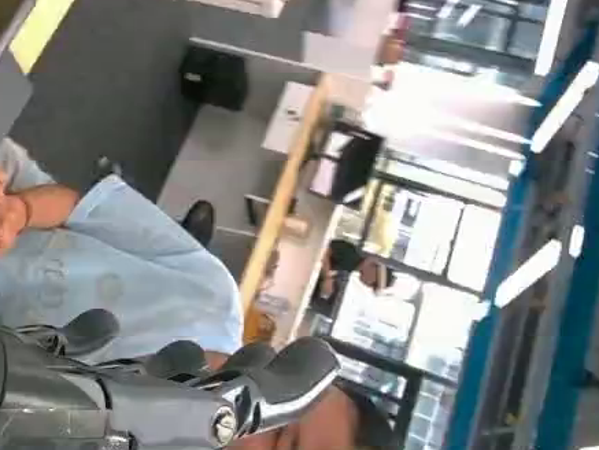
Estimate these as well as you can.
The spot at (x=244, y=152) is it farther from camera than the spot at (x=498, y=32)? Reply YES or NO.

NO.

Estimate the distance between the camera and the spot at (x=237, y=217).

The camera is 10.9 feet from the spot at (x=237, y=217).

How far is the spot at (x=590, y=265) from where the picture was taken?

It's about 11.9 feet away.

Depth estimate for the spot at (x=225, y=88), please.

The camera is 11.0 feet from the spot at (x=225, y=88).

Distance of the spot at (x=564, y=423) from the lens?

The spot at (x=564, y=423) sits about 11.4 feet away.

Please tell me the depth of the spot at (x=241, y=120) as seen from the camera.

Depth: 11.5 feet.

